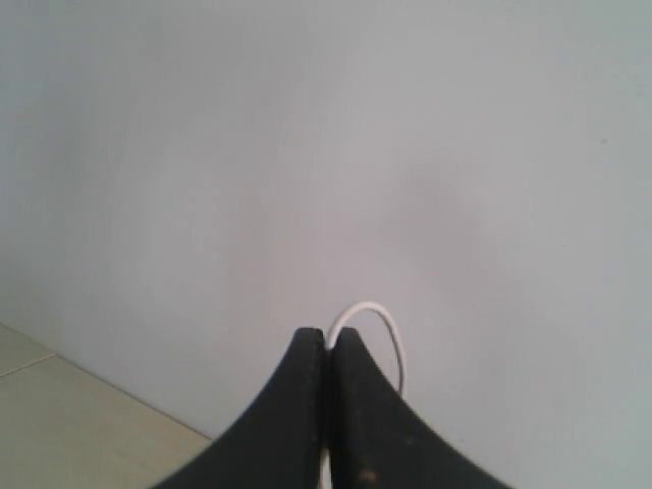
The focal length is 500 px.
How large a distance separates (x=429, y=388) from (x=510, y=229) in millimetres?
214

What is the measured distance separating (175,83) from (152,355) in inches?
17.49

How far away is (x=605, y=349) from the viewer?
18.92 inches

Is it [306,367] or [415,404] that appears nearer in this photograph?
[306,367]

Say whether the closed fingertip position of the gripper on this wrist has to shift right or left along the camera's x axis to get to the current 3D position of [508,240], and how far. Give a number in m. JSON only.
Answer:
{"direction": "right", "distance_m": 0.185}

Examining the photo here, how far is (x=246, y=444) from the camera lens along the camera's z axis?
0.071m

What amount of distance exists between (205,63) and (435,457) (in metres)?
0.646

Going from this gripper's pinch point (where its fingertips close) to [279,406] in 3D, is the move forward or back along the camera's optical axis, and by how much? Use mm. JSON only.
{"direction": "back", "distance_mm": 39}

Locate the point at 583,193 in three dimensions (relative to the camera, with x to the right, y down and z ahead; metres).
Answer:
(0.236, -0.029, 0.463)

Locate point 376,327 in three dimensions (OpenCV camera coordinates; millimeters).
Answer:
(63, 124, 605)

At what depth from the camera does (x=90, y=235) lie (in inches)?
33.49

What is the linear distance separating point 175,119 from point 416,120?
347 mm

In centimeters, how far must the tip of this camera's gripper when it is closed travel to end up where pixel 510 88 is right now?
42.6

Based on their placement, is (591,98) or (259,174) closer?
(591,98)

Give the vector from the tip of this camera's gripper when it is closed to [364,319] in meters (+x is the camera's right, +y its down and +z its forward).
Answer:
(0.049, 0.084, 0.491)

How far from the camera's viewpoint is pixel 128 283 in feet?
2.713

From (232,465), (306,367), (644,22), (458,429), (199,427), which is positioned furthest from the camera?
(199,427)

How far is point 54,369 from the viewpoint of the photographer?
95.4 cm

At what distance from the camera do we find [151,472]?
2.395 ft

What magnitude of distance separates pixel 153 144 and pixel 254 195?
0.188m

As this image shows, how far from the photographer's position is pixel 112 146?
30.41 inches

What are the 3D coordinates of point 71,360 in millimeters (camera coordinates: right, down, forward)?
(-480, 258, 963)

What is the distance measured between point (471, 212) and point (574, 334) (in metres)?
0.153

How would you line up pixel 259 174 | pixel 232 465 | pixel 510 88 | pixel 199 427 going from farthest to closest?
1. pixel 199 427
2. pixel 259 174
3. pixel 510 88
4. pixel 232 465

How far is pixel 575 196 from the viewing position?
467 mm

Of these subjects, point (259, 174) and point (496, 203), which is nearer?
point (496, 203)

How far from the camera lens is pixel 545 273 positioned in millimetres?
493
